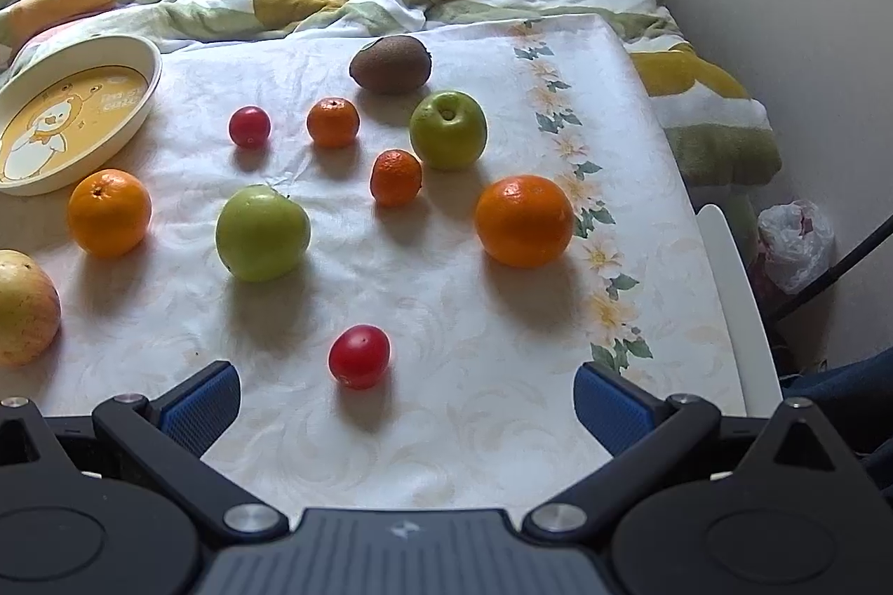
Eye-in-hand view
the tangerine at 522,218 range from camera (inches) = 11.2
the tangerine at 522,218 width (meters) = 0.056
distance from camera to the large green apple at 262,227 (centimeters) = 27.2
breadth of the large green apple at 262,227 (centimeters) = 5.2
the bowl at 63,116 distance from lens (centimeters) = 38.8
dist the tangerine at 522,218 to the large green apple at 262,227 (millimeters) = 142
